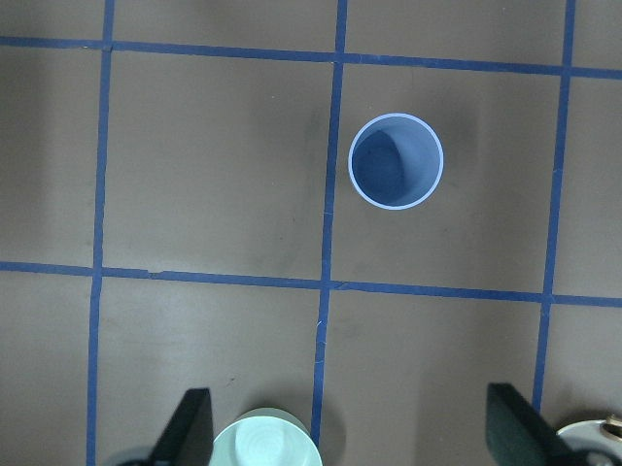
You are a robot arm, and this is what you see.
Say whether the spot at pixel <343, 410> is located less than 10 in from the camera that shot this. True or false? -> false
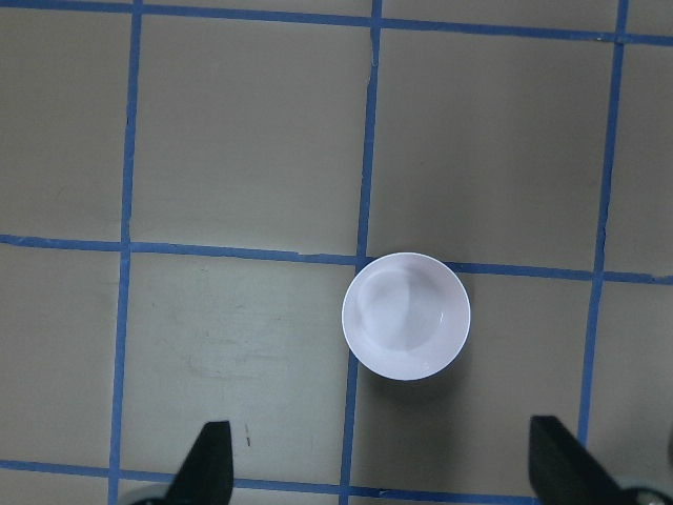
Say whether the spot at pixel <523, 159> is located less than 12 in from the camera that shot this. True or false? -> false
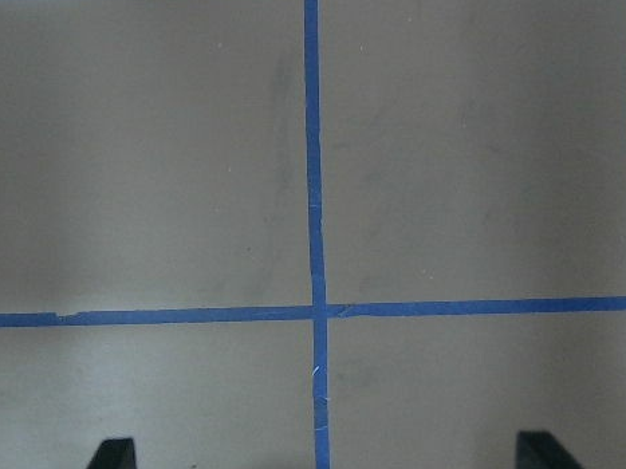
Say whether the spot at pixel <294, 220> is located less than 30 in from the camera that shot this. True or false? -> true
